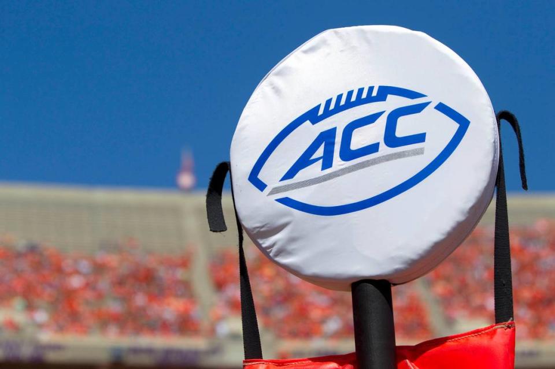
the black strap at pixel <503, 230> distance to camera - 5 ft
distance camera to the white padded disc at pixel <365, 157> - 5 ft
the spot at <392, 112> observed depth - 5 ft
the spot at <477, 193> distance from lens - 5 ft
